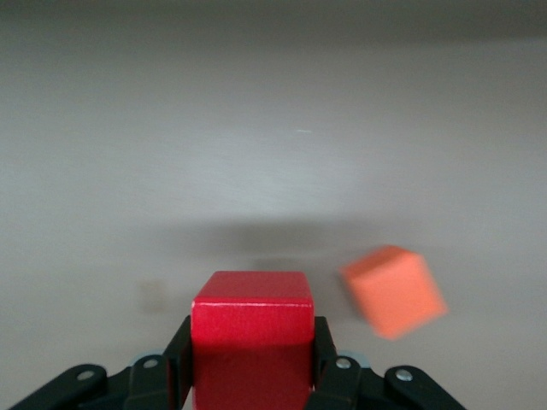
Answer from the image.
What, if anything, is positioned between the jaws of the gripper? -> A red block
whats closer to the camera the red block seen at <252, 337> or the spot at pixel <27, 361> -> The red block seen at <252, 337>.
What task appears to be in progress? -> Moving or stacking coloured blocks
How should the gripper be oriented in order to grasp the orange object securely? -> Rotated to align with two opposite faces
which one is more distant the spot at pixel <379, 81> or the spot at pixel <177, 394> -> The spot at pixel <379, 81>.
